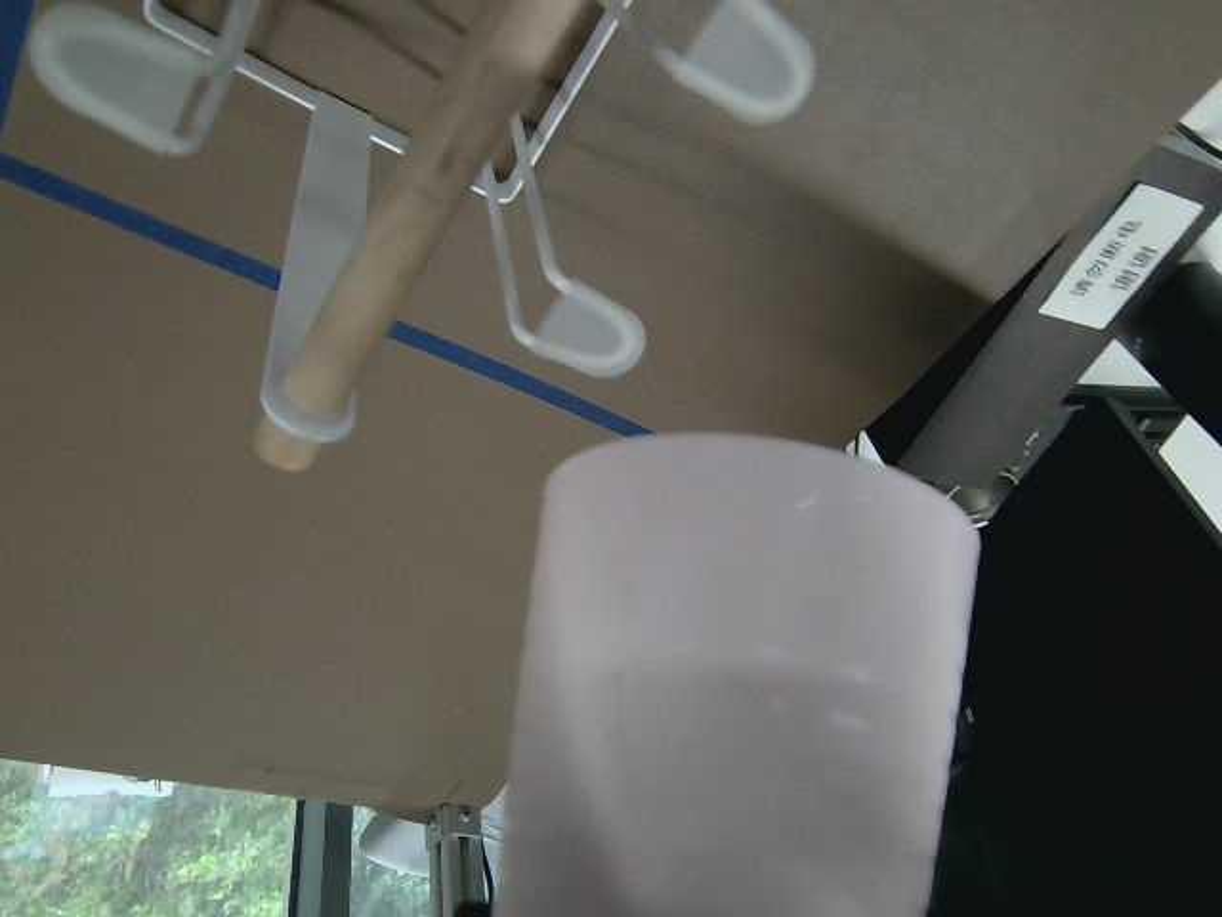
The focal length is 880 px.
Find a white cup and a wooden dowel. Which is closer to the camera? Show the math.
White cup: pixel (753, 600), depth ~ 10.9 cm
Wooden dowel: pixel (516, 39), depth ~ 14.3 cm
Comparison: 10.9 < 14.3
Answer: white cup
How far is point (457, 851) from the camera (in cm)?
65.1
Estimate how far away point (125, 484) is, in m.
0.411
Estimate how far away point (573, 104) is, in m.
0.327
